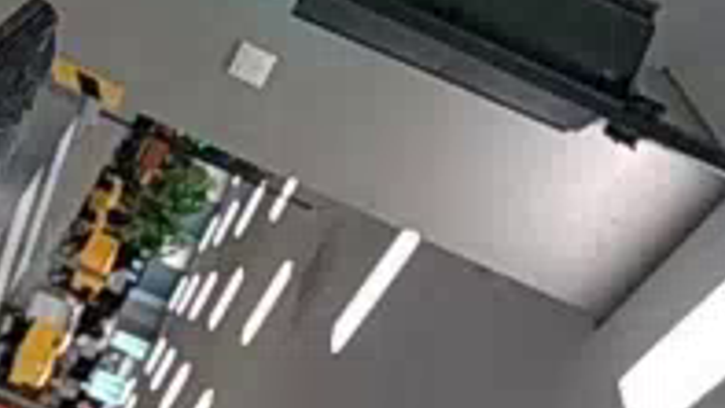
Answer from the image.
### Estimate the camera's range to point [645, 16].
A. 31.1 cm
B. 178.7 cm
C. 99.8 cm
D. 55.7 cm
B. 178.7 cm

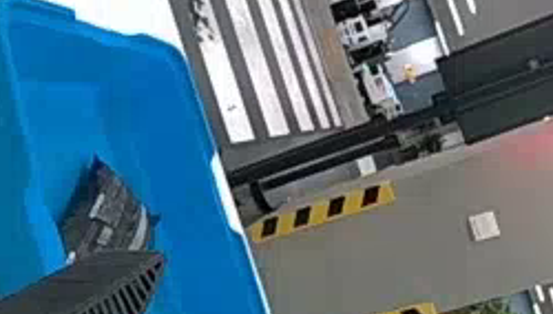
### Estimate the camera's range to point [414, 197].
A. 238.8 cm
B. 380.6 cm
A. 238.8 cm

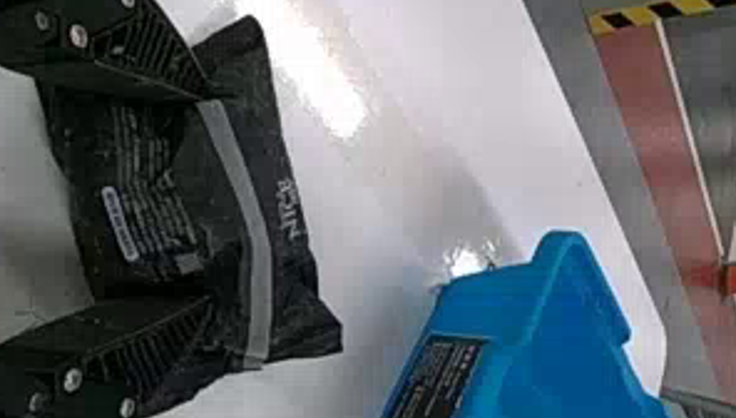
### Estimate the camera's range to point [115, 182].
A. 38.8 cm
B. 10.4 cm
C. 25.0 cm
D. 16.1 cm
D. 16.1 cm

